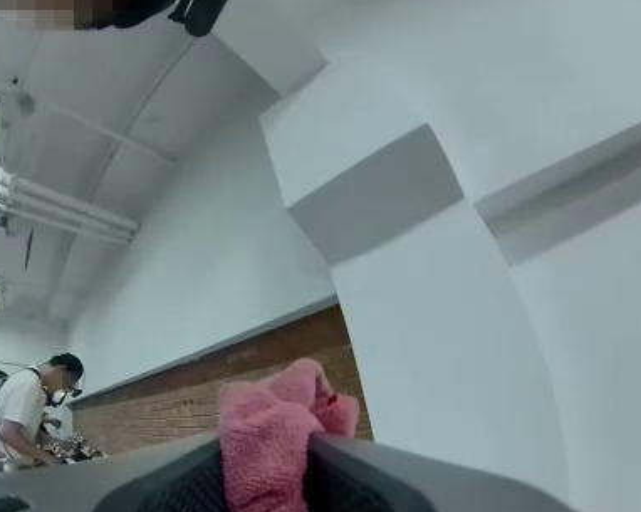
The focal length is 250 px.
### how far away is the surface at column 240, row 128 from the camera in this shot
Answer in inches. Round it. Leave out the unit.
55

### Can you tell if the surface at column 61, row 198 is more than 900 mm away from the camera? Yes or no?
Yes

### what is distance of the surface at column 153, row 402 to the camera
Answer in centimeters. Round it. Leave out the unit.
126

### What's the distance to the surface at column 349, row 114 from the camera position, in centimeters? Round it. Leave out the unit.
67

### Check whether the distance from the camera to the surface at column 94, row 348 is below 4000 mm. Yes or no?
Yes

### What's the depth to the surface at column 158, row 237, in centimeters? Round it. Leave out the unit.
156

